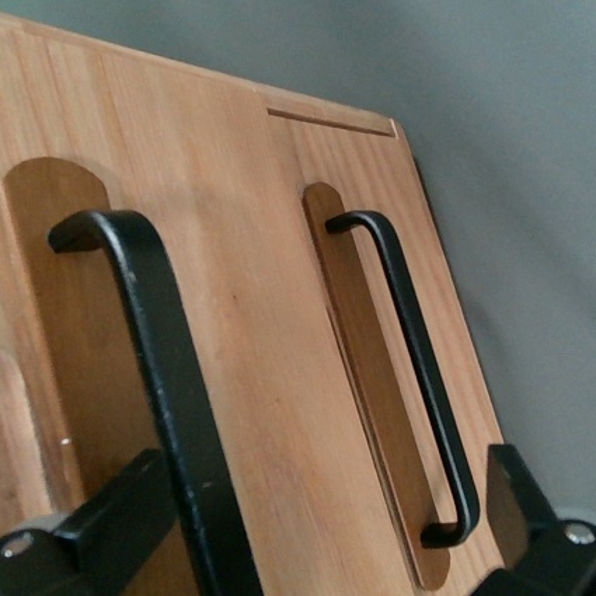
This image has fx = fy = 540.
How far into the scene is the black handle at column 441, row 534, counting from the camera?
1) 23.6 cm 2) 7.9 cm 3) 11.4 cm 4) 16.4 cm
1
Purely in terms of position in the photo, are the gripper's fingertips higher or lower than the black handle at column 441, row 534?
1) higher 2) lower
1
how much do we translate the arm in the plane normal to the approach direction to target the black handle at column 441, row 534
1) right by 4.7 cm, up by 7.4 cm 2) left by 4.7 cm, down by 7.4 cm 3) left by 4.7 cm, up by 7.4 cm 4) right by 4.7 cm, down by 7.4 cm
4
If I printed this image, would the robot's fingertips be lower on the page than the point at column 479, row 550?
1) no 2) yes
1
